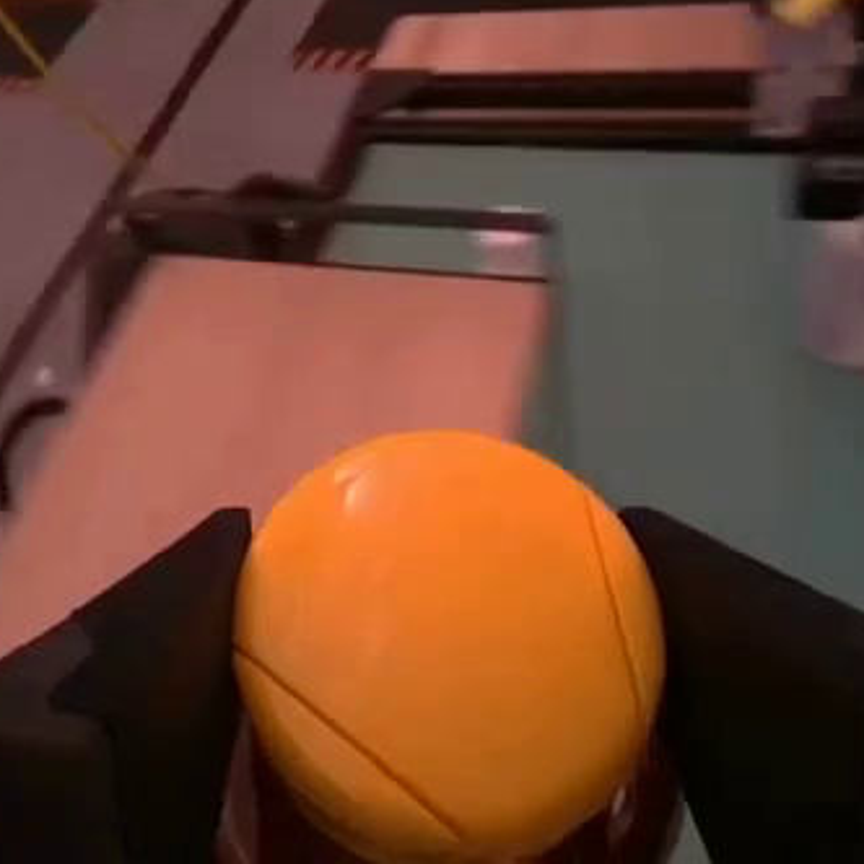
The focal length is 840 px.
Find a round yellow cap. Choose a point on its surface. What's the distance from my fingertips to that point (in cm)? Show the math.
Where the fingertips would meet: at (440, 551), depth ≈ 11.0 cm
Round yellow cap: at (447, 644), depth ≈ 8.1 cm
Forward = object depth − fingertip depth = 8.1 − 11.0 = -2.9 cm
Right of the fingertips ≈ -0.2 cm
Down from the fingertips ≈ 0.4 cm
Straight-line distance = √(forward² + right² + down²) = √((-2.9)² + (-0.2)² + 0.4²) = 2.9 cm
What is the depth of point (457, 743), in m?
0.078
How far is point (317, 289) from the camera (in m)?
0.394
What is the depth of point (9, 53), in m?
2.763
